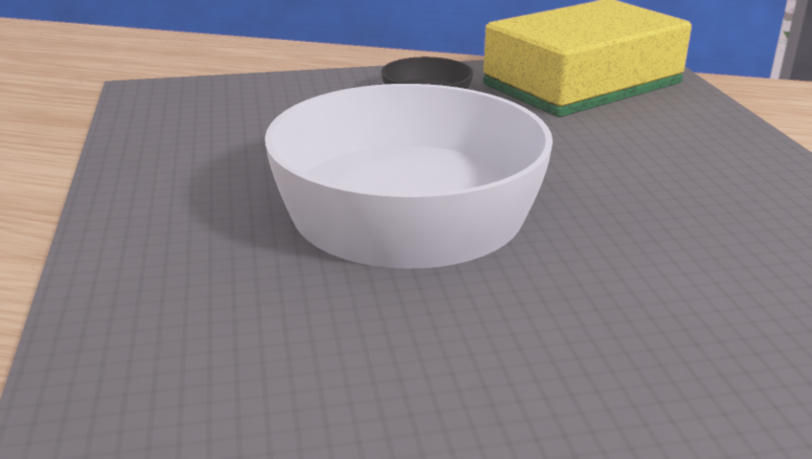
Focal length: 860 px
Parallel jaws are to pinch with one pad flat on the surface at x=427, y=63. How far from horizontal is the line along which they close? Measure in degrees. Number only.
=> 14
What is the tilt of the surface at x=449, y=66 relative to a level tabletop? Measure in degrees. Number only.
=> 75
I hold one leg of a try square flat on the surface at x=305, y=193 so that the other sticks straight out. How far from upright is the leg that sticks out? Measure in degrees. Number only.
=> 81
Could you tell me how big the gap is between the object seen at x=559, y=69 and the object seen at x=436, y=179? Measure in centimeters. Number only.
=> 7.9
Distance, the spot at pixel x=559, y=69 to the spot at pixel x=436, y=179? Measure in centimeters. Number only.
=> 12.4
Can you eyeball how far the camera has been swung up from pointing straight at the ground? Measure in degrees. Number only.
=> 61
